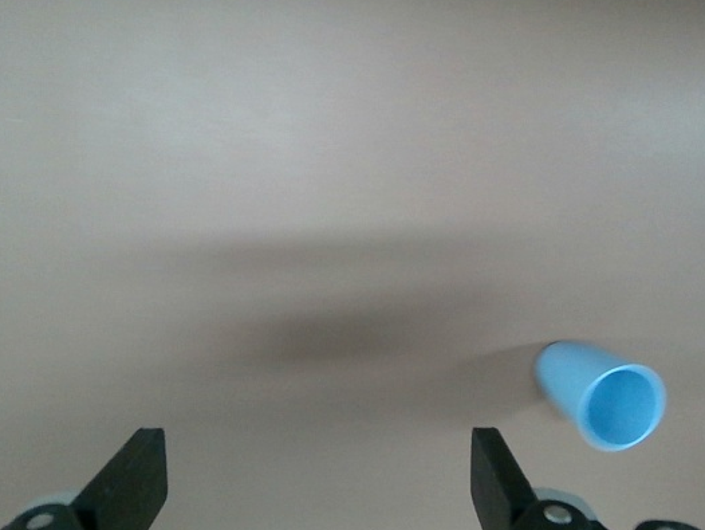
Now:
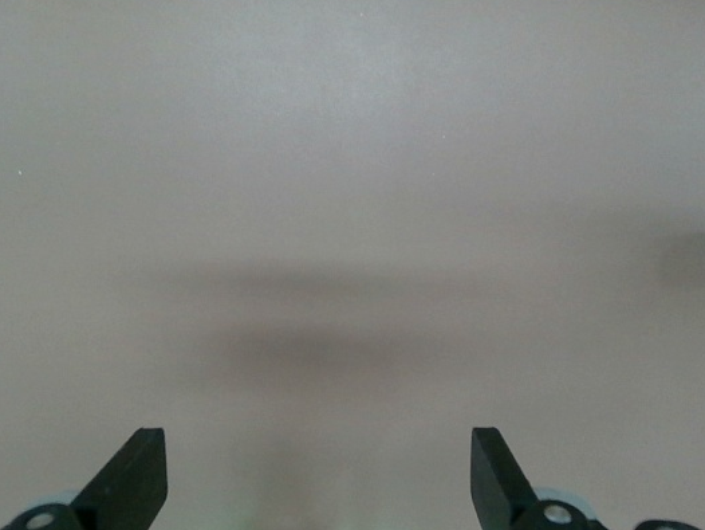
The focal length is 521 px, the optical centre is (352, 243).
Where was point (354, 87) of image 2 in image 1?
[31, 231]
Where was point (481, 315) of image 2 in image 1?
[248, 485]
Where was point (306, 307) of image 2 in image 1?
[13, 508]
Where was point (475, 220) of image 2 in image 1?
[220, 375]
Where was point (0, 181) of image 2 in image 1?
out of view
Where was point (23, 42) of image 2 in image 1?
out of view
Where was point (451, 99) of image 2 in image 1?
[163, 234]
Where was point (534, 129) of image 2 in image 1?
[276, 260]
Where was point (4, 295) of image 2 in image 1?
out of view
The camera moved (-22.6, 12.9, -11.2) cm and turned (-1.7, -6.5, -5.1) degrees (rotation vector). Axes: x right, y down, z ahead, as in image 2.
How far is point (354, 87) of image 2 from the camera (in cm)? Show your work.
Match in image 1: (31, 231)
Lens distortion: small
Corrected for the turn = (31, 231) rotated by (1.7, 6.5, 5.1) degrees = (110, 192)
Disparity in x = 110 − 354 = -244 px
Pixels from centre = 110 − 352 = -242 px
Depth = (focal length × move right − pixels from centre × move ahead) / disparity = (521 × (-22.6) − (-242) × (-11.2)) / (-244) = (-11774.6 − 2710.4) / (-244) = -14485 / (-244) = 59.4 cm
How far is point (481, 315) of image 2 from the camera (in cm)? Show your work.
Match in image 1: (248, 485)
Lens distortion: small
Corrected for the turn = (248, 485) rotated by (1.7, 6.5, 5.1) degrees = (290, 455)
Disparity in x = 290 − 481 = -191 px
Pixels from centre = 290 − 352 = -62 px
Depth = (focal length × move right − pixels from centre × move ahead) / disparity = (521 × (-22.6) − (-62) × (-11.2)) / (-191) = (-11774.6 − 694.4) / (-191) = -12469 / (-191) = 65.3 cm
